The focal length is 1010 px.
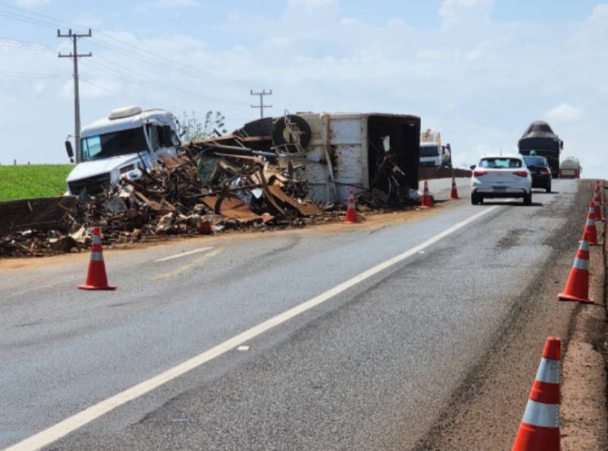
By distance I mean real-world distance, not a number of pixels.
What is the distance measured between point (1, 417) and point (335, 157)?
23.1 meters

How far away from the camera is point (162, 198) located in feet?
80.6

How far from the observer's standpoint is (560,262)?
1587cm

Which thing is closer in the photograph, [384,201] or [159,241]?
[159,241]

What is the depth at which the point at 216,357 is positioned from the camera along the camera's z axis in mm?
8500

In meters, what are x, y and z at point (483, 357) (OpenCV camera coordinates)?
(1.53, 1.12, 8.62)

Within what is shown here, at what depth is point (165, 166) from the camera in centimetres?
2603

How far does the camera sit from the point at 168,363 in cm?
829

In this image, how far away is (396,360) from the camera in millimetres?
8469

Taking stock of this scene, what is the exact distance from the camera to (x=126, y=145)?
25.9m

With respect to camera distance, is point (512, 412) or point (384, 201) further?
point (384, 201)

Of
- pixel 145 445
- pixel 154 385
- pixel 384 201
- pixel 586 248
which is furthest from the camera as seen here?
pixel 384 201

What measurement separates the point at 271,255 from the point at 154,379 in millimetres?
9420

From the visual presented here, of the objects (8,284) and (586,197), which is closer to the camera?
(8,284)

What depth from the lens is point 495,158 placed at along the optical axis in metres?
31.3

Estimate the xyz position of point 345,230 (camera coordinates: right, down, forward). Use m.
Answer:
(0.92, 0.12, 22.47)

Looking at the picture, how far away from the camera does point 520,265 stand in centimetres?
1539

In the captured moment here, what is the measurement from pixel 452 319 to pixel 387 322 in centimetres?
73

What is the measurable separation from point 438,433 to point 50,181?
6676 centimetres

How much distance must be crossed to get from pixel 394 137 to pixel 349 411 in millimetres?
24467

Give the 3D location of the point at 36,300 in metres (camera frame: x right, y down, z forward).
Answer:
(-3.25, 0.92, 12.35)

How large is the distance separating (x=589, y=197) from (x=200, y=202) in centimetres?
1769

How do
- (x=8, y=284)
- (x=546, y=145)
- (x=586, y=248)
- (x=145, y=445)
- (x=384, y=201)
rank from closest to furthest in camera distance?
(x=145, y=445), (x=586, y=248), (x=8, y=284), (x=384, y=201), (x=546, y=145)
